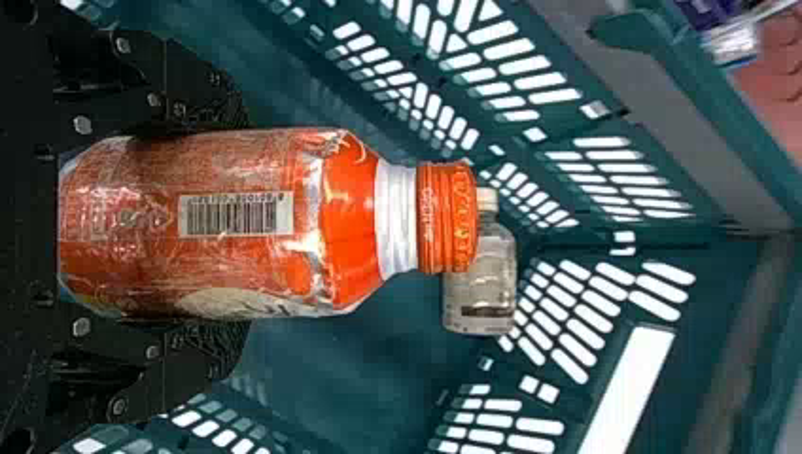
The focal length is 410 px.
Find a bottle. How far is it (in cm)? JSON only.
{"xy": [237, 224], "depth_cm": 13.0}
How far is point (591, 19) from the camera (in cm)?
19.0
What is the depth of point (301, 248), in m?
0.127
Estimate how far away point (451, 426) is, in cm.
36.5
